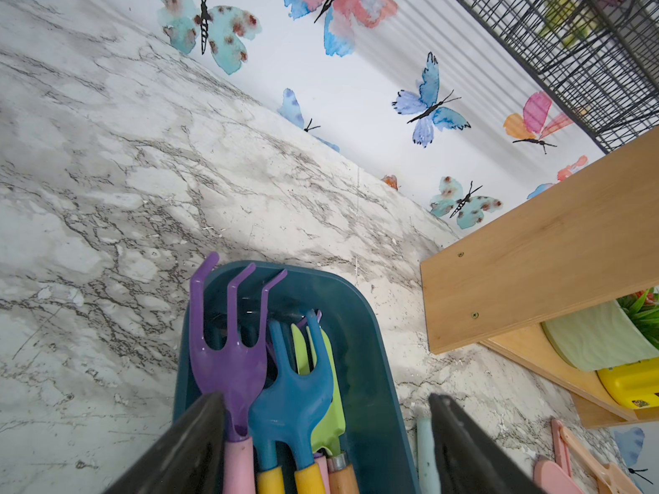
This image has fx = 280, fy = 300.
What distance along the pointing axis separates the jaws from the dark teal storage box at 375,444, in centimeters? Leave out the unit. 7.7
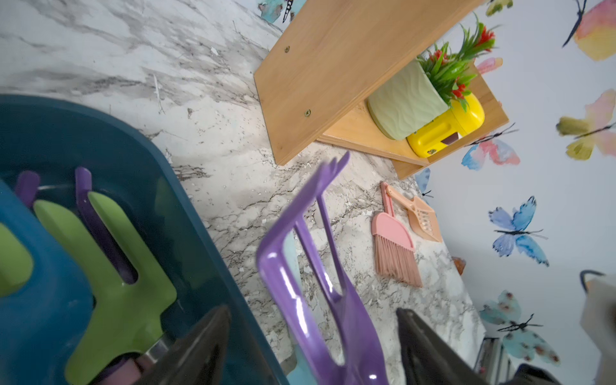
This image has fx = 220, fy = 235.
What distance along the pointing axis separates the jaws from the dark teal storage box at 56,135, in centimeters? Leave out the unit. 5.9
